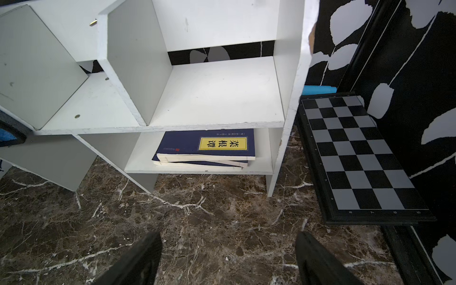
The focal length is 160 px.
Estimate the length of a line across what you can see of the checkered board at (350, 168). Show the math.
True size ≈ 20.5 cm
Endpoints: (316, 190), (388, 145)
Size in pixels = √((388 - 316)² + (190 - 145)²) = 85 px
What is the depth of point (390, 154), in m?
0.373
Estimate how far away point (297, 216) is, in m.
0.361
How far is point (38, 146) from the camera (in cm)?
40.8
